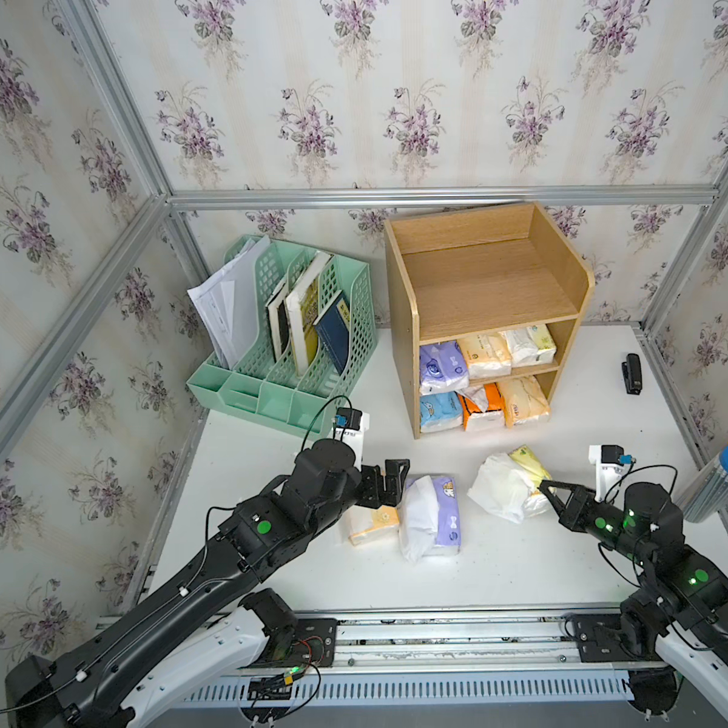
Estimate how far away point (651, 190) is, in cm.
97.5
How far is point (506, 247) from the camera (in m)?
0.933
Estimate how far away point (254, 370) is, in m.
1.093
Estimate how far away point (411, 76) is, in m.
0.821
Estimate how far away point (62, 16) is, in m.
0.697
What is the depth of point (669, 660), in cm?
63.0
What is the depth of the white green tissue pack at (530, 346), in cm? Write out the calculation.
Edges: (507, 351), (554, 342)
Actual span ~ 9.9 cm
Span in the image = sqrt((554 - 507)**2 + (351 - 342)**2) = 48 px
Focal length ~ 440 px
Depth = focal length * actual span / span in the image = 440 * 9.9 / 48 = 90.8 cm
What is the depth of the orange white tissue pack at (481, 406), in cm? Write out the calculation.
Edges: (457, 406), (505, 406)
Actual span ~ 10.4 cm
Span in the image = 505 - 457 = 48 px
Depth = focal length * actual span / span in the image = 440 * 10.4 / 48 = 95.3 cm
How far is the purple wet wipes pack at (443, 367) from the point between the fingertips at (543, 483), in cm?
27.7
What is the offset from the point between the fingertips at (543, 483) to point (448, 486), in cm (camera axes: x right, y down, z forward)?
-16.2, 3.1, 9.6
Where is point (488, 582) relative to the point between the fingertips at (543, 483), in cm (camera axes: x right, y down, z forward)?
-8.9, 19.5, 4.5
